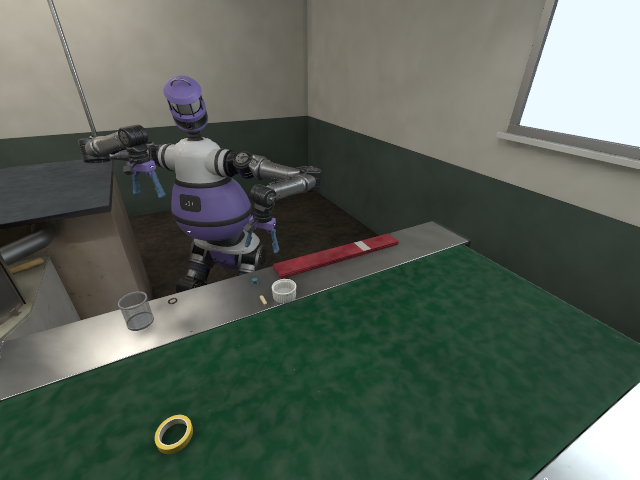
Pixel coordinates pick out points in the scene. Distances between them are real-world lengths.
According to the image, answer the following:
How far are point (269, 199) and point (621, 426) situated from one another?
1133 millimetres

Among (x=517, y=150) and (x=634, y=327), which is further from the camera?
(x=517, y=150)

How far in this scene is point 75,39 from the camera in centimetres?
262.9

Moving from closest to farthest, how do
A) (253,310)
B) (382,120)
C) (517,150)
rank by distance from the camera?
(253,310)
(517,150)
(382,120)

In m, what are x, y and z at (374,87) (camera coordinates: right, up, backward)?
(0.467, 1.307, -2.714)

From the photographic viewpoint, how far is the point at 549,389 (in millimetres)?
868

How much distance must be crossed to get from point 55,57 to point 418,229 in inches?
126.70

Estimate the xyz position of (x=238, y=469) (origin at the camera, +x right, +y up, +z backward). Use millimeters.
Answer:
(-178, -502, -692)

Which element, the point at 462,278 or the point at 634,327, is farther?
the point at 634,327

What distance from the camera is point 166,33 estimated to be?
9.490ft

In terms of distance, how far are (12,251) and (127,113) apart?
234.3 cm

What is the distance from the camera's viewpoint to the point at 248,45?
10.657ft

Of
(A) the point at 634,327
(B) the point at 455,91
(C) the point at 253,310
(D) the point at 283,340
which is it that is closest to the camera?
(D) the point at 283,340

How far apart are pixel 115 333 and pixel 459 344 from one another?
1.099 metres

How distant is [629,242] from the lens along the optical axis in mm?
1443

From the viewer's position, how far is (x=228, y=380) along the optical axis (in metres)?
0.881

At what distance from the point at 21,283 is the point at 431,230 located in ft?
5.922

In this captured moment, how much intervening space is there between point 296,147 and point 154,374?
136.96 inches

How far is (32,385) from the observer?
0.858 m

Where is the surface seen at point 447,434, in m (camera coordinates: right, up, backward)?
(0.306, -0.467, -0.761)

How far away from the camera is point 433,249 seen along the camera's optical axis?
148.5cm

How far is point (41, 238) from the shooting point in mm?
1255

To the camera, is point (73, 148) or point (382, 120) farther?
point (73, 148)
